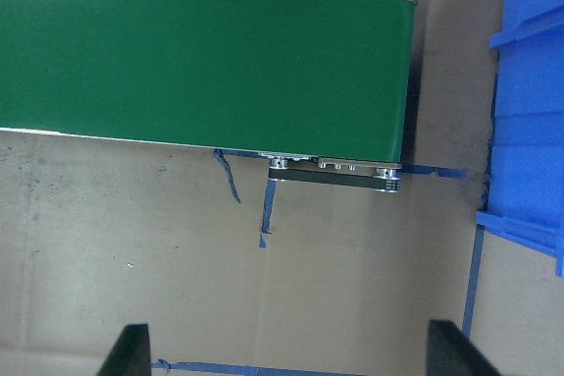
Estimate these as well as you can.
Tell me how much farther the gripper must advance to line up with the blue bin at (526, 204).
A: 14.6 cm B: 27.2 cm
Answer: B
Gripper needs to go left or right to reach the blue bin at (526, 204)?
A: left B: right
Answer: B
